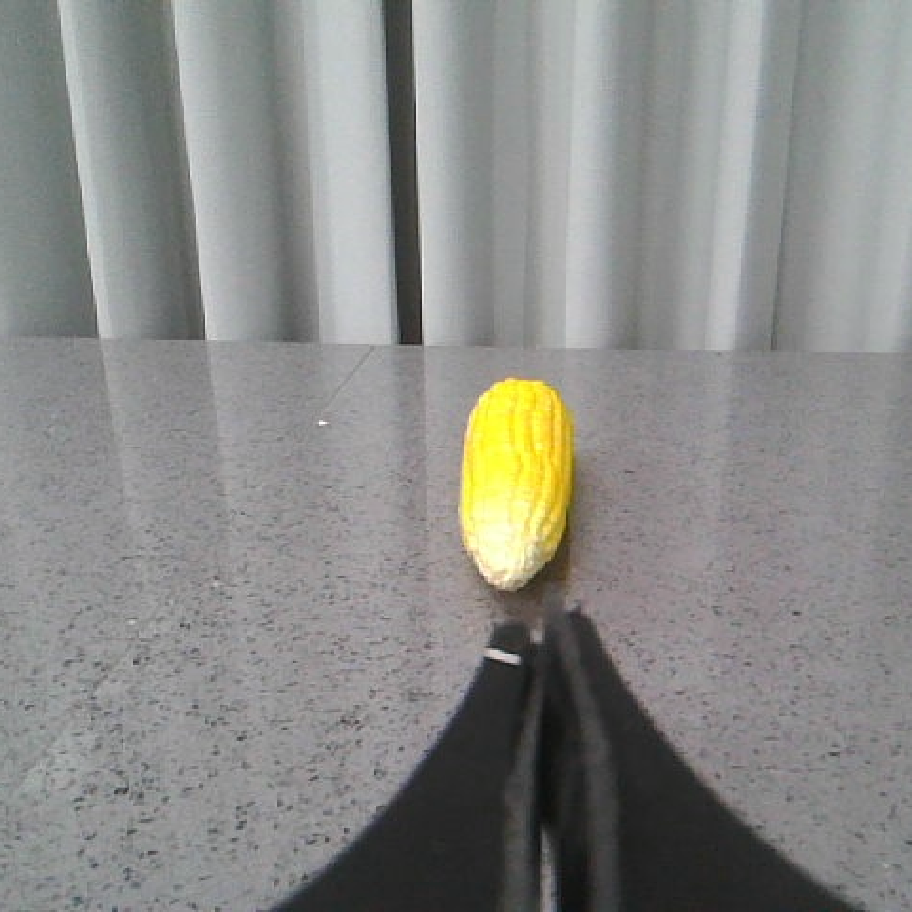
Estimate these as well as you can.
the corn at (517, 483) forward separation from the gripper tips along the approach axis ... 9.3 inches.
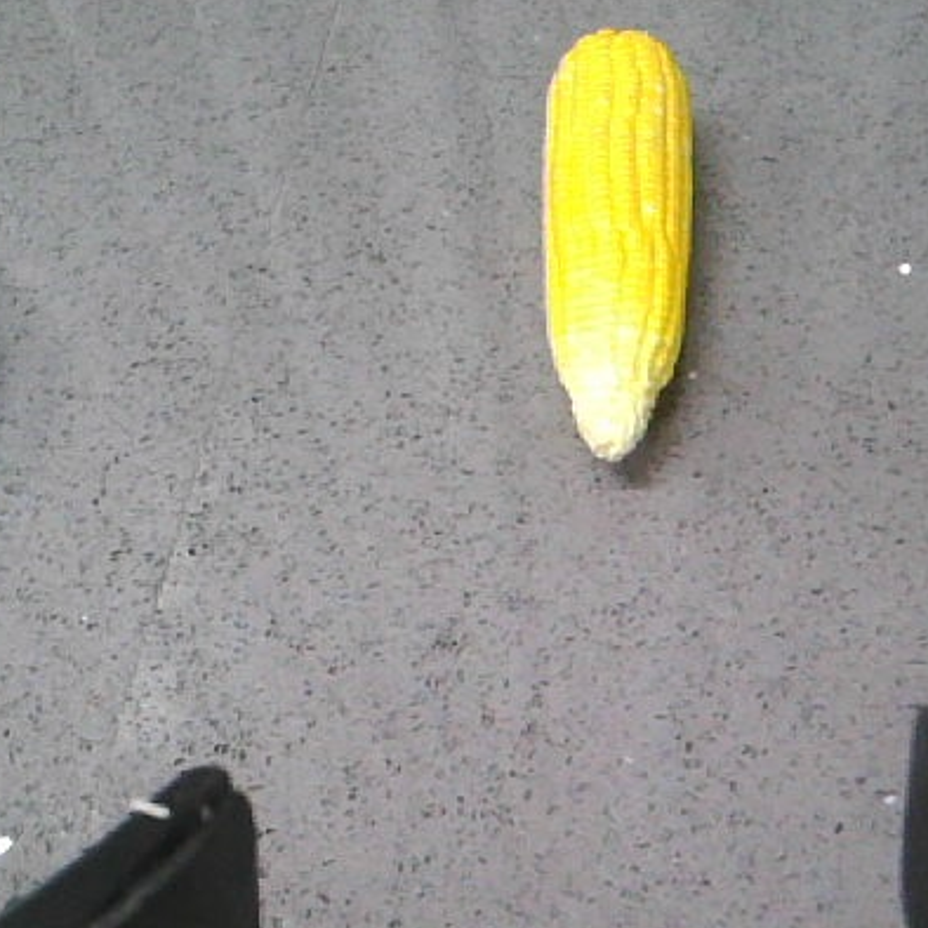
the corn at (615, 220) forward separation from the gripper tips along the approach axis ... 10.6 inches.
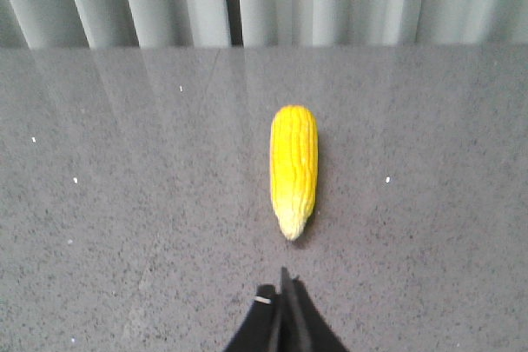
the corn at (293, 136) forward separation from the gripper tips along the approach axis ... 13.0 inches.
